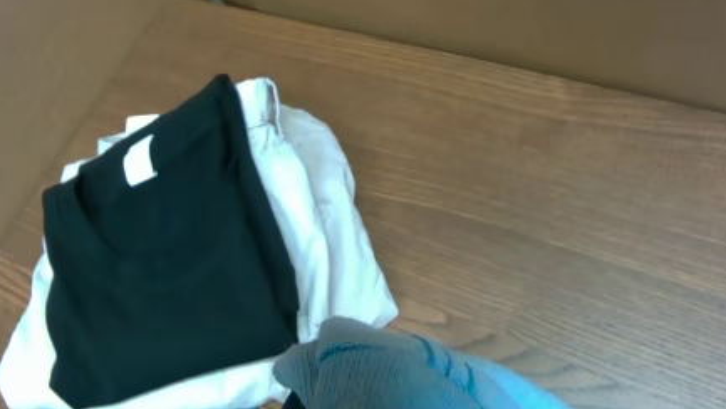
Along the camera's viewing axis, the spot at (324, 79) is 58.2 cm out.
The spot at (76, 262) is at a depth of 40.7 cm.
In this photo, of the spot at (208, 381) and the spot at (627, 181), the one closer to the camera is the spot at (208, 381).
